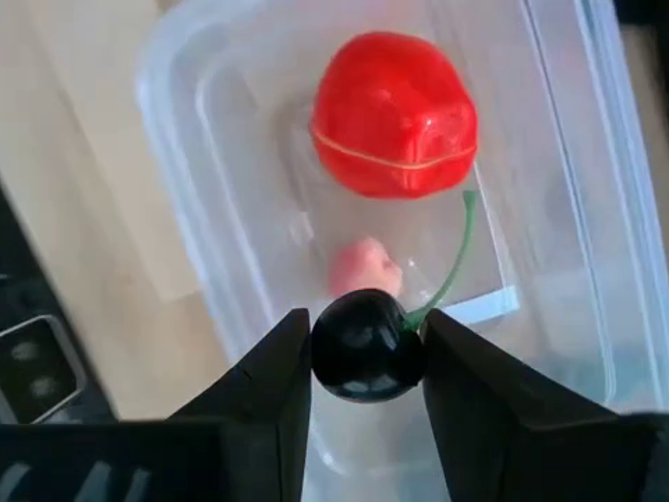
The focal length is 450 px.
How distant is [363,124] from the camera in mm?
148

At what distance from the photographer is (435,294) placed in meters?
0.212

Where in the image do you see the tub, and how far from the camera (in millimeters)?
(173,98), 203 millimeters

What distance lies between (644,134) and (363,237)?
126mm

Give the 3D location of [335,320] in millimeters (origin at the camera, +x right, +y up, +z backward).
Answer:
(0, -15, -98)

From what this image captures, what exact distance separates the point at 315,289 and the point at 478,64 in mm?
122

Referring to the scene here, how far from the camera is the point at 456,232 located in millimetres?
206

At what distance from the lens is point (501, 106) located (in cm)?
19.5

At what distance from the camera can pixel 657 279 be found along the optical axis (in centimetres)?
20.4

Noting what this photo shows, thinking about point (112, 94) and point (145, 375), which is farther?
point (145, 375)

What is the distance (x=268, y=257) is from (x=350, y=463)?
0.375ft

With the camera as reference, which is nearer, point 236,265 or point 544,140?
point 544,140

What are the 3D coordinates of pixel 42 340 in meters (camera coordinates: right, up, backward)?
(-0.138, -0.043, -0.210)

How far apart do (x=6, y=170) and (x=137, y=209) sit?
0.226 ft

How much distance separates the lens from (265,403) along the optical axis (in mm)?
63

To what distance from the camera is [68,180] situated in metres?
0.216

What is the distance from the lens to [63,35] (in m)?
0.203

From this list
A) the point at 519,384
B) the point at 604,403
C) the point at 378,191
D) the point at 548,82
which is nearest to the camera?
the point at 519,384
